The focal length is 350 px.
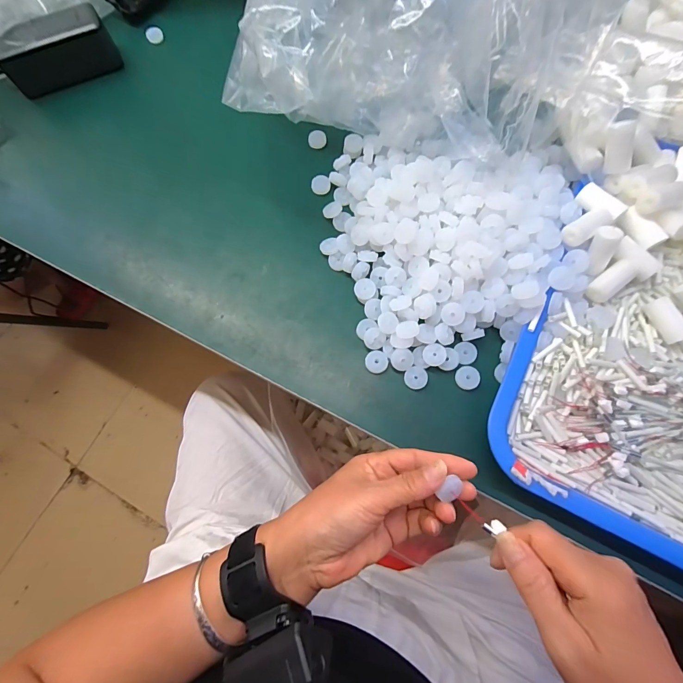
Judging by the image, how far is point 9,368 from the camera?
4.011 ft

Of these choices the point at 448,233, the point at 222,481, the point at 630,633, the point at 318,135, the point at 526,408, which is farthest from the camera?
the point at 222,481

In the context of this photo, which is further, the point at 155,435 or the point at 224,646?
the point at 155,435

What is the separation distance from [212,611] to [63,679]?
0.10m

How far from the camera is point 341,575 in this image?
24.3 centimetres

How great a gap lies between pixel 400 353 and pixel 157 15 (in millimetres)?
602

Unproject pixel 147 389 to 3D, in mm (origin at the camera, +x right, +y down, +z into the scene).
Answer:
(-627, 155, 1129)

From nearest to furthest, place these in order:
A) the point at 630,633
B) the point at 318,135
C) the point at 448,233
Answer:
1. the point at 630,633
2. the point at 448,233
3. the point at 318,135

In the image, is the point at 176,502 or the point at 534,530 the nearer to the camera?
the point at 534,530

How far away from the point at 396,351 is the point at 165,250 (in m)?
0.27

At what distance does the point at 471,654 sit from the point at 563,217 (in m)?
0.47

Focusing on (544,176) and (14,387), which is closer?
(544,176)

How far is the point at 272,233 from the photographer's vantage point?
15.11 inches

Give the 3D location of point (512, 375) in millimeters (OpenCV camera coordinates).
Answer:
(143, 29, 294)

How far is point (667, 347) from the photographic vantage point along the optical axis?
12.17 inches

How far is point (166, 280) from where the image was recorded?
36.4cm

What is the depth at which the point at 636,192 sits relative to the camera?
0.31 metres

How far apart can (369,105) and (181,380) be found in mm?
1033

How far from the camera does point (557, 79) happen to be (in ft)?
1.10

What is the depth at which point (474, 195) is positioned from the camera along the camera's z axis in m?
0.33

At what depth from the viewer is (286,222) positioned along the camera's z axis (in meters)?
0.39

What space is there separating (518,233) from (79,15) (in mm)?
592

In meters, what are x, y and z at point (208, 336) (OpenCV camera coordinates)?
(-0.132, -0.005, 0.346)
